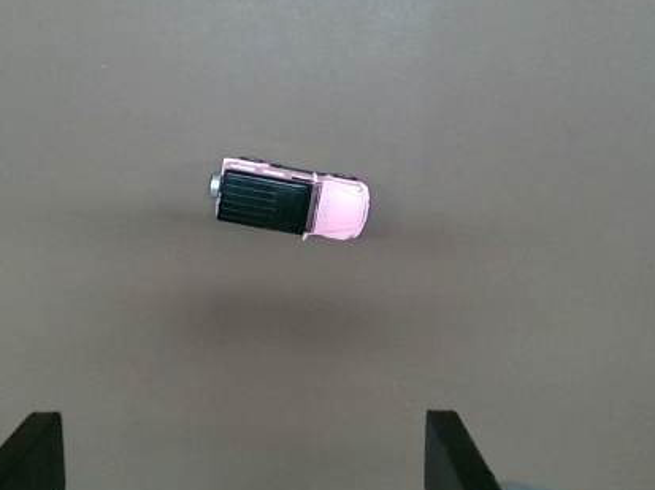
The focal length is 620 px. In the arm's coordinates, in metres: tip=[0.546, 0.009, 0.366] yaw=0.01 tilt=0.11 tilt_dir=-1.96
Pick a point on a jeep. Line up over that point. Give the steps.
Jeep: at (294, 202)
Where the gripper would land: (287, 197)
Offset right in the image ≈ 0.005 m
Offset up in the image ≈ -0.004 m
Image right, in the arm's axes = (cos(yaw), sin(yaw)) = (cos(0.01), sin(0.01)) = (1.000, 0.010)
Image up, in the arm's axes = (-sin(yaw), cos(yaw)) = (-0.010, 1.000)
Move = offset right · image right + offset up · image up = 0.005 · (1.000, 0.010) + (-0.004) · (-0.010, 1.000) = (0.005, -0.004) m
New position = tip + move = (0.546, 0.009) + (0.005, -0.004) = (0.551, 0.005) m
Length of the move = √(0.005² + (-0.004)²) = 0.006 m
Lined up already (within 0.02 m)? 0.006 < 0.02, so yes
